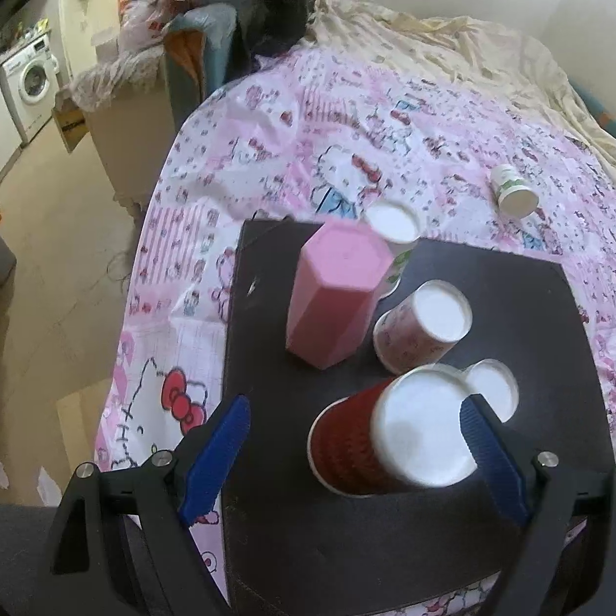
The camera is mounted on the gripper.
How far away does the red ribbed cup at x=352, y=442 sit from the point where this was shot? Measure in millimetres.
roughly 147 mm
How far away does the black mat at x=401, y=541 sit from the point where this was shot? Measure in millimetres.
roughly 206 mm
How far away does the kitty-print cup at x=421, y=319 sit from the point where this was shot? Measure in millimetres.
roughly 224 mm
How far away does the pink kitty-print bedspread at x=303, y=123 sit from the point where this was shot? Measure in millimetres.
roughly 424 mm
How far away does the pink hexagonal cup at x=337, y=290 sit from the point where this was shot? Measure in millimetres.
roughly 164 mm
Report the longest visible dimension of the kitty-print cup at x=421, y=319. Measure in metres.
roughly 0.096 m
